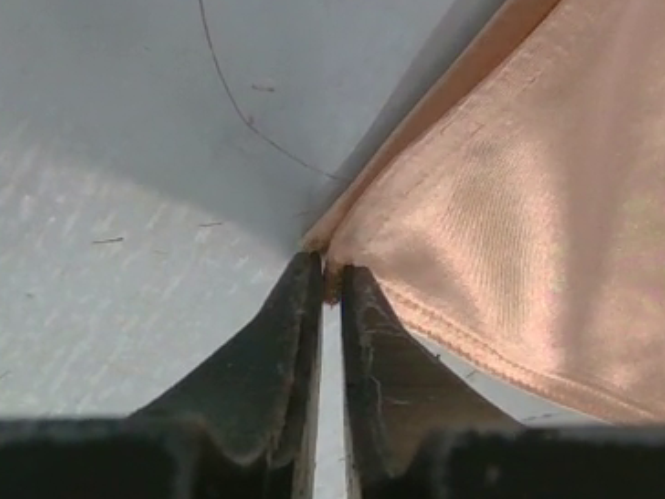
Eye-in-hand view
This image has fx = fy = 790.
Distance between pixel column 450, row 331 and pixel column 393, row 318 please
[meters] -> 0.067 meters
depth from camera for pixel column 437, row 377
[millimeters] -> 91 millimeters
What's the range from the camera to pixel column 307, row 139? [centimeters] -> 13.7 centimeters
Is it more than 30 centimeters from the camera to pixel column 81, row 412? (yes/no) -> no
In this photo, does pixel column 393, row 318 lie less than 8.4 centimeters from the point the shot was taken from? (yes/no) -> no
